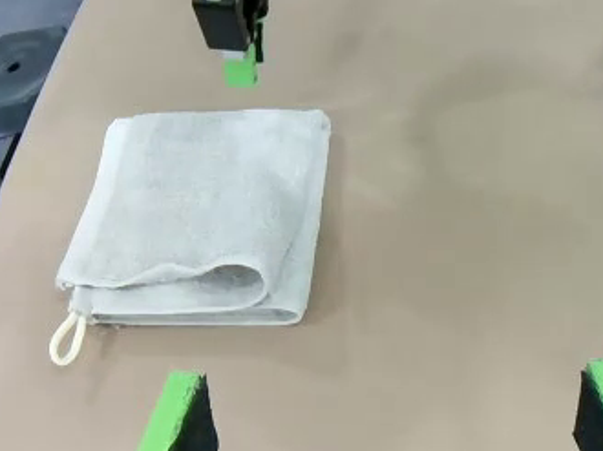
> How much deeper does the spot at pixel (97, 136) sit in the image than the spot at pixel (304, 227), in inches? Format: JSON
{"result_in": 3.6}
> How much deeper does the spot at pixel (163, 225) sit in the image than the spot at pixel (446, 314), in inches? Format: JSON
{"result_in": 3.1}
> How much deeper does the spot at pixel (296, 59) sit in the image than the spot at pixel (295, 353), in inches? Format: JSON
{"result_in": 6.5}
> From the camera, how far is the spot at pixel (572, 364), in inches? Format: JSON
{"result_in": 14.8}
